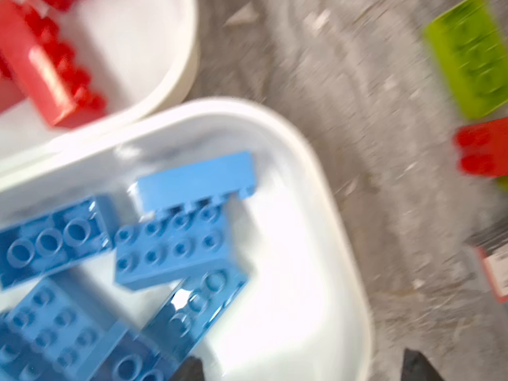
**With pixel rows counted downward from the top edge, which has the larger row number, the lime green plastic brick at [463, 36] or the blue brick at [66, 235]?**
the blue brick

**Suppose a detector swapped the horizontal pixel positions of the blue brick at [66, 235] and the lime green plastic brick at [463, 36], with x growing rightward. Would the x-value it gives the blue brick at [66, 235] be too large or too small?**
too large

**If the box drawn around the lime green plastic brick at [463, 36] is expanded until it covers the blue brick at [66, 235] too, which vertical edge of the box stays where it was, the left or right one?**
right

